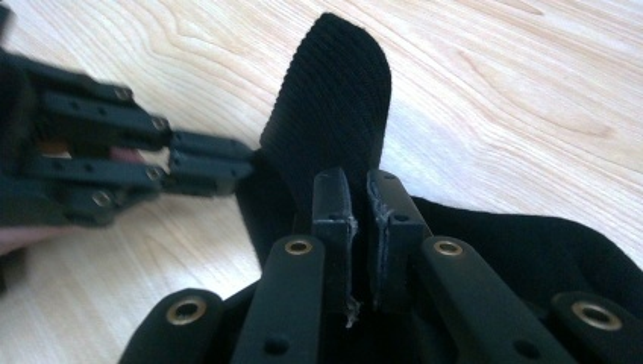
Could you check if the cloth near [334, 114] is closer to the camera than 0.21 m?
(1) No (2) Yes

(2) Yes

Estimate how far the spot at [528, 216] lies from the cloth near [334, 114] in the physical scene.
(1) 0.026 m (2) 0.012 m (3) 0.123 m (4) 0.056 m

(3) 0.123 m

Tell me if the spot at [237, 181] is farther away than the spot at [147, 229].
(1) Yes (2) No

(2) No

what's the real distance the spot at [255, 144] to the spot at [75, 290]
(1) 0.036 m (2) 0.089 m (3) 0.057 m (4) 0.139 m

(4) 0.139 m

